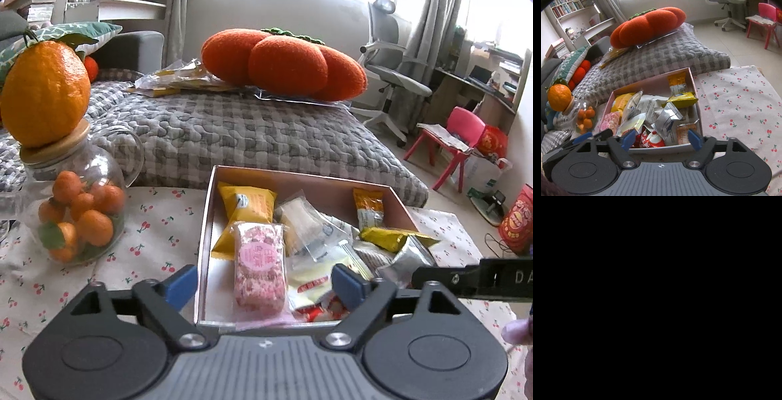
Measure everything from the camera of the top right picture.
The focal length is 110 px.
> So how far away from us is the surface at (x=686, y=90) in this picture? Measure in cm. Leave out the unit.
27.1
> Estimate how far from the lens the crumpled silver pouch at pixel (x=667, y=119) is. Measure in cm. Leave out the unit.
18.4
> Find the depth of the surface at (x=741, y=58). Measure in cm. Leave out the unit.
73.0
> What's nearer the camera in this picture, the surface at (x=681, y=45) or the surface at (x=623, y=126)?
surface at (x=623, y=126)
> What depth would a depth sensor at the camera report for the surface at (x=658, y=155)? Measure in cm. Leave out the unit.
20.8
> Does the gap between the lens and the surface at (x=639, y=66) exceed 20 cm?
Yes.
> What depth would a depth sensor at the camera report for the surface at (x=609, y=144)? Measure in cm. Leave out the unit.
7.9
